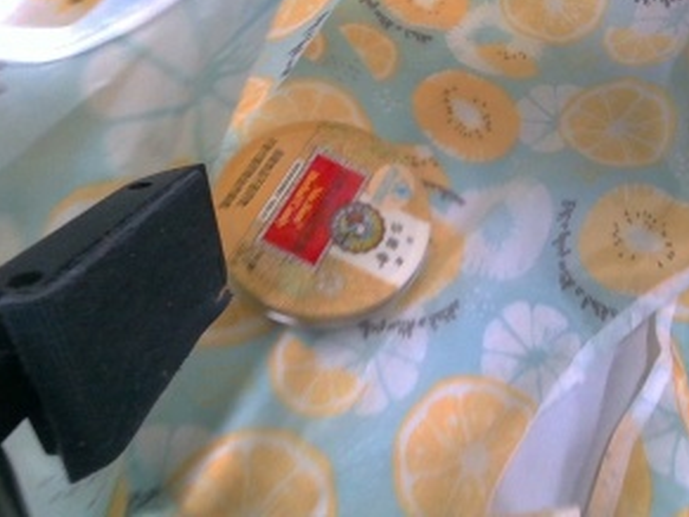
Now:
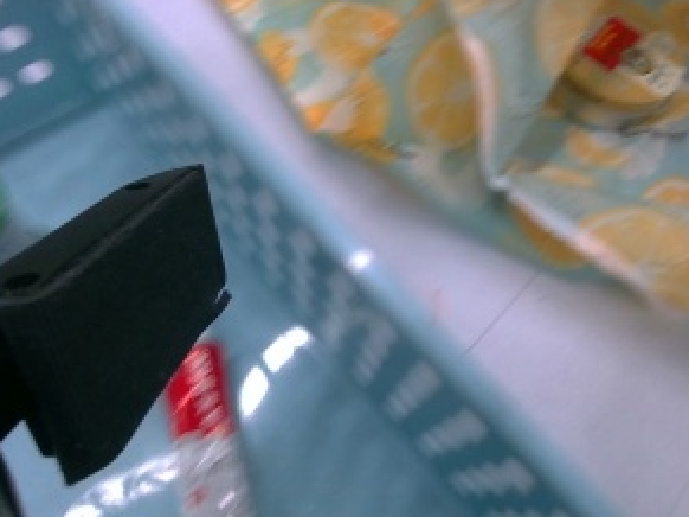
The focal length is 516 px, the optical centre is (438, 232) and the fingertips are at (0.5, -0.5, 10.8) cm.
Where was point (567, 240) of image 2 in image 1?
out of view
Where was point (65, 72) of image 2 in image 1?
out of view
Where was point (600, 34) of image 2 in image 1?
[295, 195]
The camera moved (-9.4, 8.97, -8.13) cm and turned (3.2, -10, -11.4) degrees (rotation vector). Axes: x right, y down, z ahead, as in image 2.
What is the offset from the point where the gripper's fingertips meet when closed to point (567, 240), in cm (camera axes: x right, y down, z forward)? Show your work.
Match in image 1: out of view, so can't triangulate
Depth by eye ~ 19.3 cm
Right of the camera = (x - centre x) * depth / focal length = (567 - 438) * 19.3 / 516 = 4.8 cm
Down from the camera = (y - centre y) * depth / focal length = (240 - 232) * 19.3 / 516 = 0.3 cm
Offset = (right, down, depth) - fingertips = (4.8, 0.3, 19.3) - (0.5, -0.5, 10.8) = (4.3, 0.8, 8.5) cm
Between the fingers? no
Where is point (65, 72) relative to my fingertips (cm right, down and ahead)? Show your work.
Match in image 1: out of view, so can't triangulate
Depth by eye ~ 19.6 cm
Right of the camera ~ -14.3 cm
Down from the camera ~ -6.2 cm
Offset = (right, down, depth) - fingertips = (-14.3, -6.2, 19.6) - (0.5, -0.5, 10.8) = (-14.8, -5.7, 8.8) cm
Between the fingers? no
